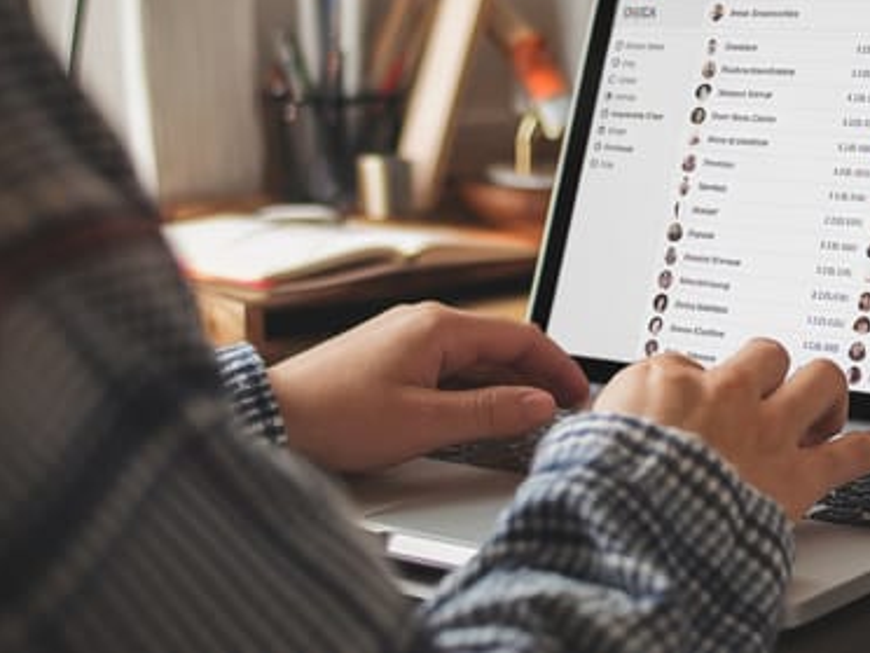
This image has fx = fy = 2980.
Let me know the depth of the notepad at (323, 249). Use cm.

Approximately 170.9 cm.

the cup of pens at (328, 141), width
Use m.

Something like 0.086 m.

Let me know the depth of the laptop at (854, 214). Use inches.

The depth is 52.6 in.

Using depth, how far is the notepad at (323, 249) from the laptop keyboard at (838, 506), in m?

0.563 m or so.

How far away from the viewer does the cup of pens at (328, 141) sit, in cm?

Maybe 196.4 cm.

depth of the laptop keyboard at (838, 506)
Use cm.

Around 122.1 cm.

